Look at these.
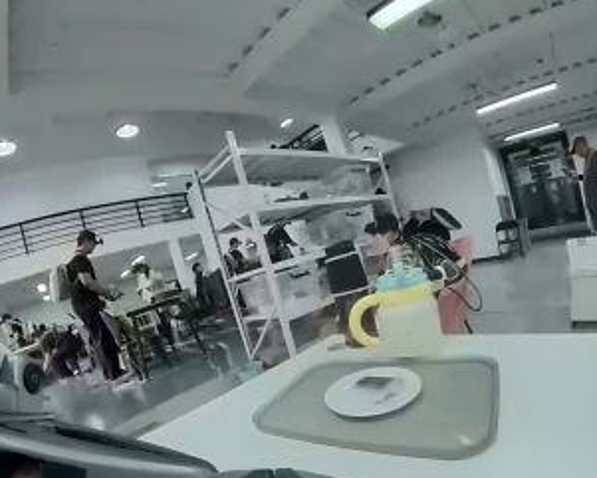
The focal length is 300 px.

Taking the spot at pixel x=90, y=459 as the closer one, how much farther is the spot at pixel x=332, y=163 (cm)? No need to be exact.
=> 284
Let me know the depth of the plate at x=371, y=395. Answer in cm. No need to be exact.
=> 39
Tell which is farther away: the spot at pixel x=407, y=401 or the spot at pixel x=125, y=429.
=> spot at pixel x=125, y=429
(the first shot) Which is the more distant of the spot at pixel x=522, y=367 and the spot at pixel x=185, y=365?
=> spot at pixel x=185, y=365
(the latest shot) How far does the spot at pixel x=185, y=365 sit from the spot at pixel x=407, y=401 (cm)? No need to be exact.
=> 300
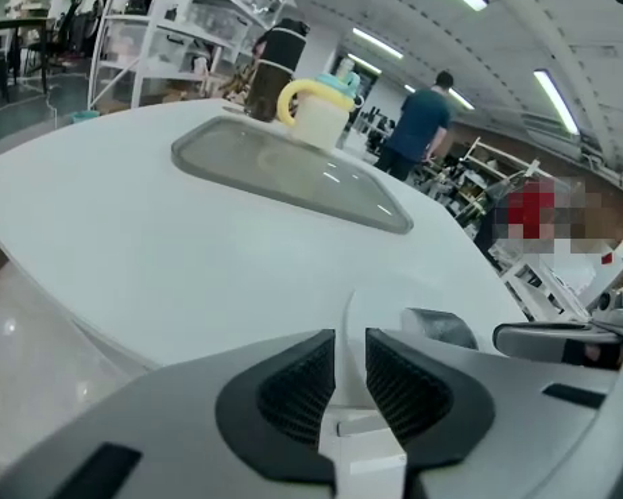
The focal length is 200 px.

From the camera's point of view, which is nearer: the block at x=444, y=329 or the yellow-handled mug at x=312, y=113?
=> block
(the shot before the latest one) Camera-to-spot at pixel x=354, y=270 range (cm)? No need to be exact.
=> 69
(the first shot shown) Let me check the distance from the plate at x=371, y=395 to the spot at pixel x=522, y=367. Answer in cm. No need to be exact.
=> 24
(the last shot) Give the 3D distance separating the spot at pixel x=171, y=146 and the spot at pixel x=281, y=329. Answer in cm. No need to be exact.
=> 24
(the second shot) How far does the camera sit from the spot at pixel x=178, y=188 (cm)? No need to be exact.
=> 18
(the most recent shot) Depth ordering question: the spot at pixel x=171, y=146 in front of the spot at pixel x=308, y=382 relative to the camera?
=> No
